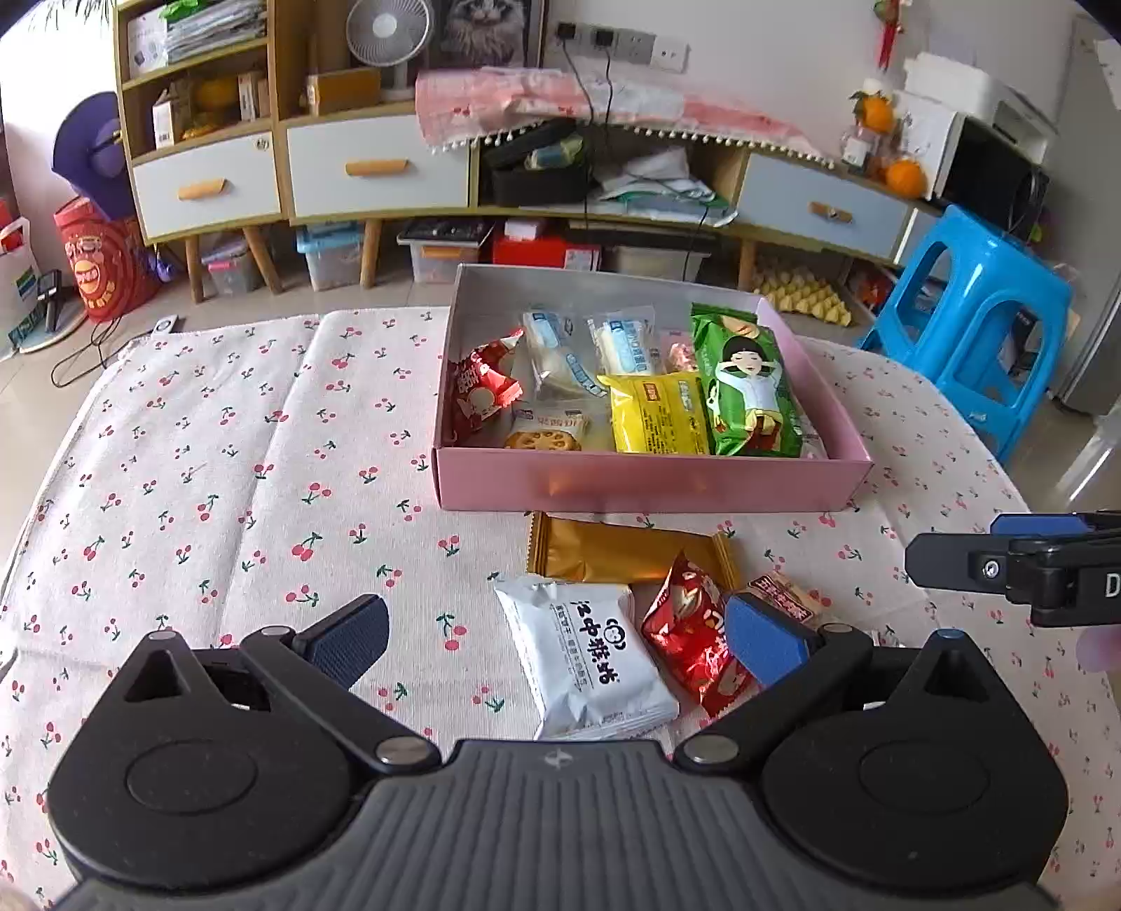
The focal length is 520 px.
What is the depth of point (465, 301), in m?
0.370
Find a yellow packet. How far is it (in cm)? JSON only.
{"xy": [656, 413], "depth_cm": 28.4}
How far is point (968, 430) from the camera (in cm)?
38.0
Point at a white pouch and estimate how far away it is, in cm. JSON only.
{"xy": [597, 685], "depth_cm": 19.6}
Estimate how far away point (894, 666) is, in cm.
7.5
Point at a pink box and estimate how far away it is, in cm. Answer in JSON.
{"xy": [476, 478], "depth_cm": 24.8}
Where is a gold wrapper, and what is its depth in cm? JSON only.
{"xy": [578, 551], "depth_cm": 24.3}
